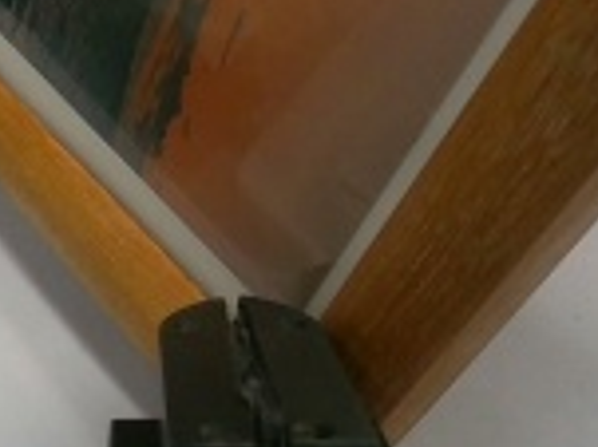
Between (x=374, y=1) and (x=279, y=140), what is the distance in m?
0.017

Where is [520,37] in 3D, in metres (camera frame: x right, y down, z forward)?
(0.017, -0.014, 0.074)

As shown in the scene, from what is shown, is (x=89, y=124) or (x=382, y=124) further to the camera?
(x=89, y=124)

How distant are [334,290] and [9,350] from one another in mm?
63

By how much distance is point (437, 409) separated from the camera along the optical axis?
0.134m

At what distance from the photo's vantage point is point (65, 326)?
0.133 meters

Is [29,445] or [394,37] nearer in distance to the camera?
[394,37]

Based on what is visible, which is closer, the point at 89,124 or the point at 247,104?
the point at 247,104

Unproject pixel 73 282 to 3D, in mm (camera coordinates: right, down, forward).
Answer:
(-37, 10, 138)

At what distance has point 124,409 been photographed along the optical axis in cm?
12.6

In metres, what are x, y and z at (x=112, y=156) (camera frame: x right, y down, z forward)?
(-0.028, -0.010, 0.129)

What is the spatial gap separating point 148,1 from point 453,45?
0.182ft

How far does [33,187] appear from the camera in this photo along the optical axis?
129 millimetres

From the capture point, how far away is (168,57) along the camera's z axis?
4.75 inches

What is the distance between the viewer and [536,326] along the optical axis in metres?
0.146

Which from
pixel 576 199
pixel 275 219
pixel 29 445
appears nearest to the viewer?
pixel 576 199

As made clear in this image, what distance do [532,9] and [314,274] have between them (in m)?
0.034

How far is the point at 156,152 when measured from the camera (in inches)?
4.87

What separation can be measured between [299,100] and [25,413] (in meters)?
0.065

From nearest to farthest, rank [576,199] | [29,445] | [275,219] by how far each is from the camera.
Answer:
[576,199], [275,219], [29,445]

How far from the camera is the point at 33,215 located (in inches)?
5.14

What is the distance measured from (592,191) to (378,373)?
1.03 inches

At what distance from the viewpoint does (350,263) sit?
0.297ft
